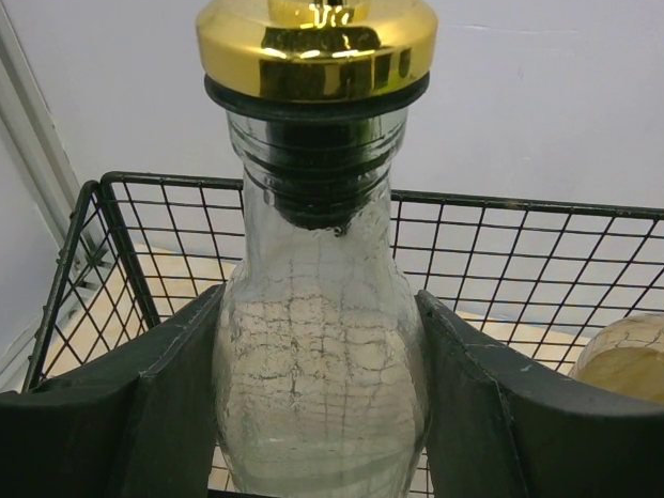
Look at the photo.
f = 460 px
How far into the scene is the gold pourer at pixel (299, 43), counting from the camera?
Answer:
Somewhere near 6.2 centimeters.
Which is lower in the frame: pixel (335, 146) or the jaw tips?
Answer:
The jaw tips are lower in the frame.
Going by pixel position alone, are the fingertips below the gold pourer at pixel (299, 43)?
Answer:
Yes.
